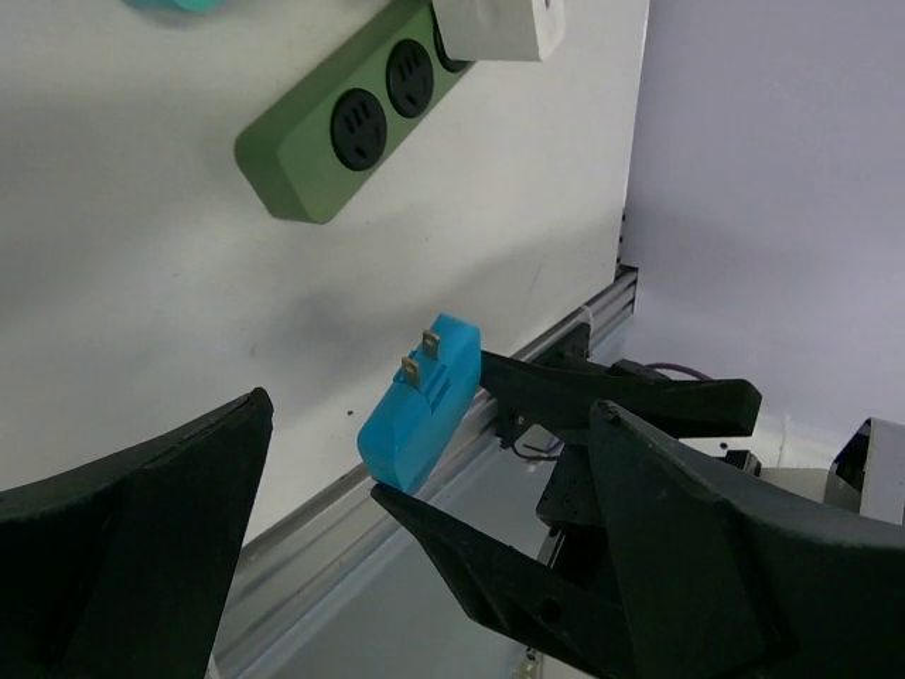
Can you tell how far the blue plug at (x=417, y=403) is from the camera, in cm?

19.4 centimetres from the camera.

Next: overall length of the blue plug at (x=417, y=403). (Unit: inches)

It measures roughly 2.7 inches.

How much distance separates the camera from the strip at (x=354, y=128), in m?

0.255 metres or so.

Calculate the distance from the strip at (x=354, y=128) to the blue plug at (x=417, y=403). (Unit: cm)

Estimated: 13.9 centimetres.

